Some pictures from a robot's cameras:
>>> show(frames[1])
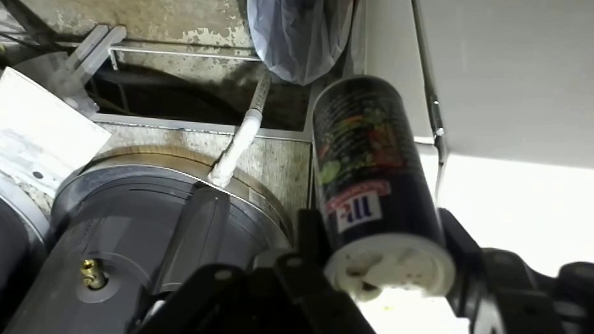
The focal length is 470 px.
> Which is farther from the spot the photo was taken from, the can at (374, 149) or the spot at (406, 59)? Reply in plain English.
The more distant is the spot at (406, 59).
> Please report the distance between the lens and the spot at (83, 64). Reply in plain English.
Approximately 107.6 cm.
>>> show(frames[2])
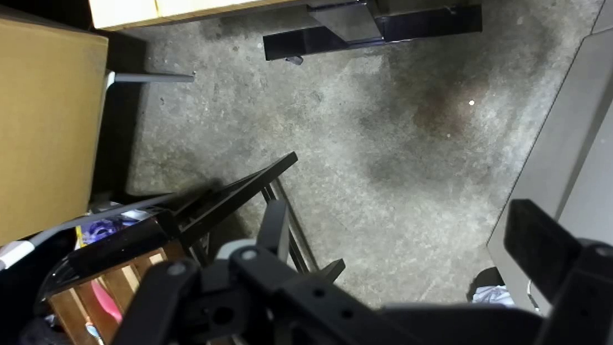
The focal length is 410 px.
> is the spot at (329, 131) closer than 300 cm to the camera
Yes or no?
Yes.
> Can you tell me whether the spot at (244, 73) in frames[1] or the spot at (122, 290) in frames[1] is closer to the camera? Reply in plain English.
Closer: the spot at (122, 290) in frames[1]
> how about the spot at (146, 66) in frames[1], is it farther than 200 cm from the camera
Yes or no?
No.
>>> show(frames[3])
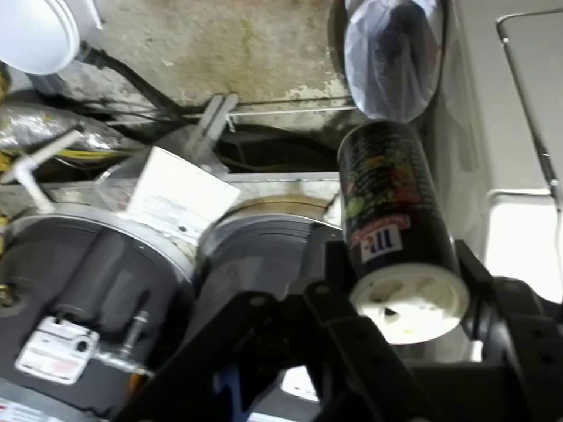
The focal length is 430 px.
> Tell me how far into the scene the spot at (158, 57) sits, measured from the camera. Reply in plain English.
130.1 cm from the camera.
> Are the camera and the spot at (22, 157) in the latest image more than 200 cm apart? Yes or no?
No.
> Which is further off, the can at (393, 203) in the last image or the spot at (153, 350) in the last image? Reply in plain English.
The spot at (153, 350) in the last image, I'd say.
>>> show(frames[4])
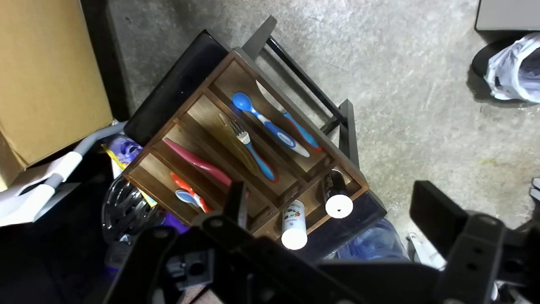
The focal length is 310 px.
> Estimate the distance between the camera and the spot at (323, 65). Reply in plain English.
Roughly 113.3 cm from the viewpoint.
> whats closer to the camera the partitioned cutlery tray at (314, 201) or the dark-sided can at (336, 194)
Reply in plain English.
Pretty sure it's the dark-sided can.
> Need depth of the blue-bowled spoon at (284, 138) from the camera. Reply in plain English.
About 49.9 cm.
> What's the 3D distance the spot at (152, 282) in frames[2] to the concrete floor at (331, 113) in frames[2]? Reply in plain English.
I'd say 131.6 cm.
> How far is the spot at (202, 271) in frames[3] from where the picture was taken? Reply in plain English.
Approximately 122.1 cm.
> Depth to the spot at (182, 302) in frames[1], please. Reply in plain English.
10.6 cm.
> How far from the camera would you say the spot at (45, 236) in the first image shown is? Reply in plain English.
Around 111.9 cm.
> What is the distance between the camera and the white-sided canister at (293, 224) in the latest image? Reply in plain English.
The white-sided canister at (293, 224) in the latest image sits about 51.0 cm away.
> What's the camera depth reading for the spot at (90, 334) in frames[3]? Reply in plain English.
Around 96.1 cm.
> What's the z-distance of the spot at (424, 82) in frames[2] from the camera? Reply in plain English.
That's 129.6 cm.
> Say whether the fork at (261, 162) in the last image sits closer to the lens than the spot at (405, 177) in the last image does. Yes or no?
Yes.
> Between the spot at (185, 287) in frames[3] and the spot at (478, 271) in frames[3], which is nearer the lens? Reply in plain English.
The spot at (478, 271) in frames[3] is the nearer one.
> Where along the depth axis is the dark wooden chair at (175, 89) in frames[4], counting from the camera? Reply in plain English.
49.8 cm, roughly.
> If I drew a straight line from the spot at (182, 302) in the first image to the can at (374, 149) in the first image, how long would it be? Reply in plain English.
The distance is about 8.4 cm.
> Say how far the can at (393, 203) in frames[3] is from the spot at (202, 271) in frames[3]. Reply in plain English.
Roughly 111.7 cm.
